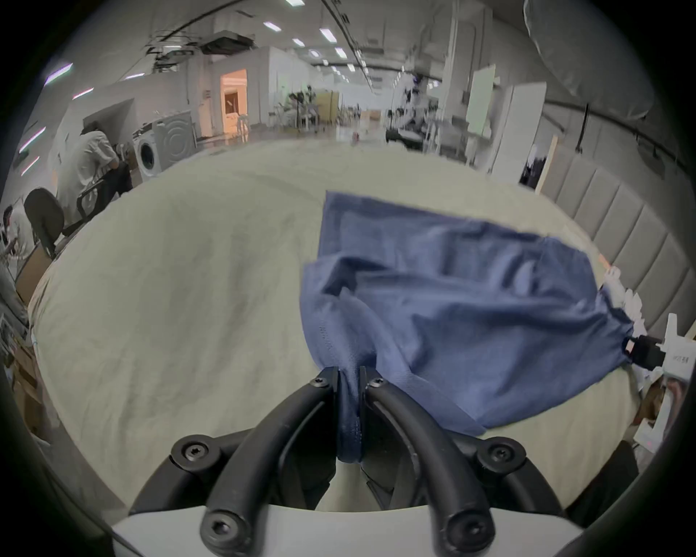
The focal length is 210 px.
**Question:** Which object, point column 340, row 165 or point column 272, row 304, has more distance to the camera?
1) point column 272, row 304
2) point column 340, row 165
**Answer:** 2

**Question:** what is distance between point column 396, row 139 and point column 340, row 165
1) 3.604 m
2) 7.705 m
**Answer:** 1

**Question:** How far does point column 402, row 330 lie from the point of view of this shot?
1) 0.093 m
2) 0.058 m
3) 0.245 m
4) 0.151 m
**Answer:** 4

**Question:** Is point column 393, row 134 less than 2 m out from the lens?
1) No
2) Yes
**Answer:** 1

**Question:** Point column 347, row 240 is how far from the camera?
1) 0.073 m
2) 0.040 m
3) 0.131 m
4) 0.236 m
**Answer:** 4

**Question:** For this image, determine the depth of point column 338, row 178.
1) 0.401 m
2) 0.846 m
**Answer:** 1

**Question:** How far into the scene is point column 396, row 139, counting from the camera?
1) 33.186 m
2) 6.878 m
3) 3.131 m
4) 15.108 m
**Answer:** 3

